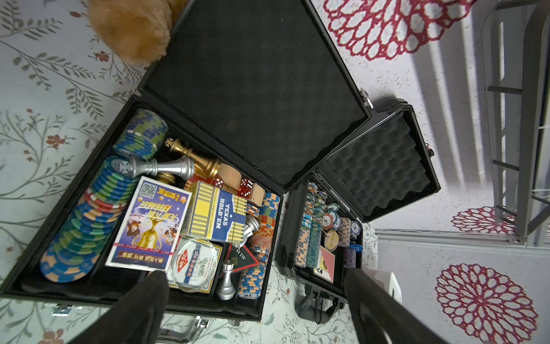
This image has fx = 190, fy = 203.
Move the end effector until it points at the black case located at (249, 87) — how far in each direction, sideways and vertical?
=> left 0.016m, up 0.065m
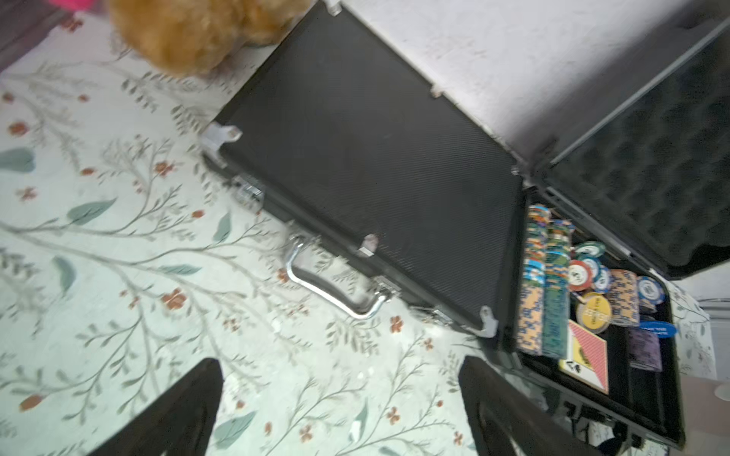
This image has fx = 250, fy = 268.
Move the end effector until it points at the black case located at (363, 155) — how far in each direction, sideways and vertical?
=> right 0.014m, up 0.038m
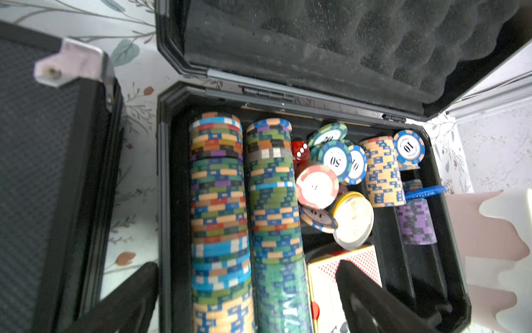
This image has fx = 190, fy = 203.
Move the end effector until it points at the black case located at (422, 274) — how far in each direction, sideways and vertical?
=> right 0.197m, down 0.116m
